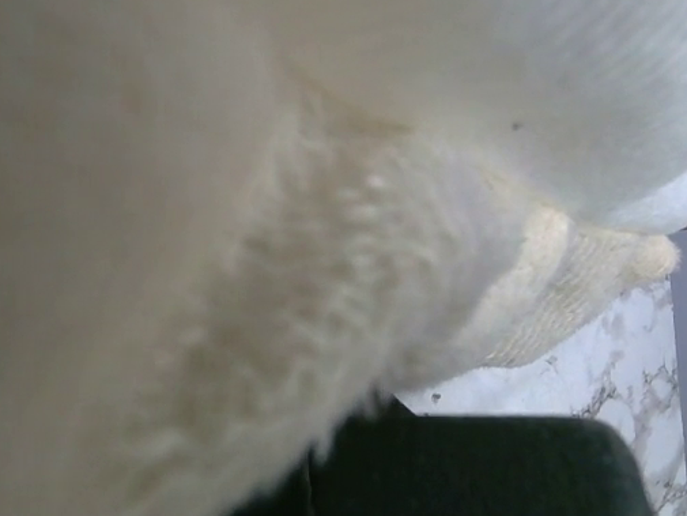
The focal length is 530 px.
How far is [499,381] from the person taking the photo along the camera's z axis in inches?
12.30

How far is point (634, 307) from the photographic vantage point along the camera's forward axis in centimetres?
45.3

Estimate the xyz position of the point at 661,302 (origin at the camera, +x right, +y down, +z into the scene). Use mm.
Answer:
(302, 42, 501)

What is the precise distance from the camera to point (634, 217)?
0.219 feet

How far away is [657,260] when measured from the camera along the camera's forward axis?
0.086 meters

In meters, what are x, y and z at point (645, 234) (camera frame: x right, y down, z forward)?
(0.044, -0.003, 0.078)

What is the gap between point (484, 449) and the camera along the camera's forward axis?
32 millimetres

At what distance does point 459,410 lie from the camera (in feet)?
0.936

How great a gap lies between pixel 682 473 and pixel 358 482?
634mm

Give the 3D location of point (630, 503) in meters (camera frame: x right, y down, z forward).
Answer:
(0.016, 0.014, 0.030)

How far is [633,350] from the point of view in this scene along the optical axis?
451 millimetres

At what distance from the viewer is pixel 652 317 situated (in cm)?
48.4

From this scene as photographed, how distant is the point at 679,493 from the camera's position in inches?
20.42
